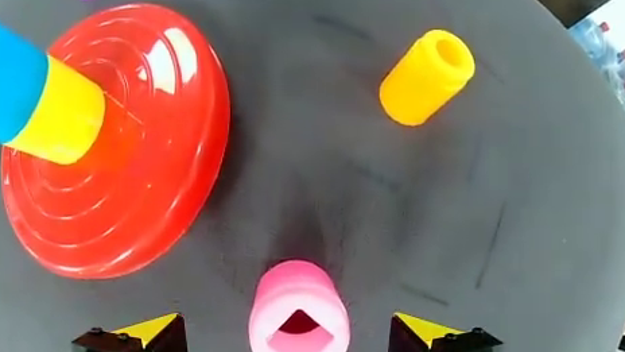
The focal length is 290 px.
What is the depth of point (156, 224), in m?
0.117
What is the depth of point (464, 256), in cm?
14.2
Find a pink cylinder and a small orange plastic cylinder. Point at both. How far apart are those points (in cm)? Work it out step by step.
Pink cylinder: at (301, 321), depth ~ 9.1 cm
Small orange plastic cylinder: at (438, 65), depth ~ 9.1 cm
Offset across the image ~ 11.0 cm
Depth offset = 9.1 - 9.1 = 0.0 cm
Straight-line distance = sqrt(offset across the image**2 + depth offset**2) = sqrt(11.0**2 + 0.0**2) = 11.0 cm
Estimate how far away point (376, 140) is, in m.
0.141
